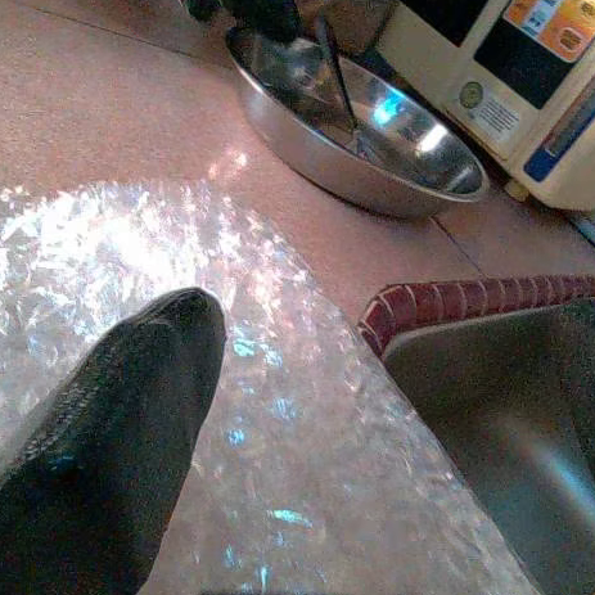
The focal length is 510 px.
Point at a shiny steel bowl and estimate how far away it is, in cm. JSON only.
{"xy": [409, 140], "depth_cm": 35.3}
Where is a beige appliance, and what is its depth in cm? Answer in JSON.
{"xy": [568, 81], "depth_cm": 33.3}
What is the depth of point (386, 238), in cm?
25.6
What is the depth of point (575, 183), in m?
0.35
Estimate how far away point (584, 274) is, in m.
0.37
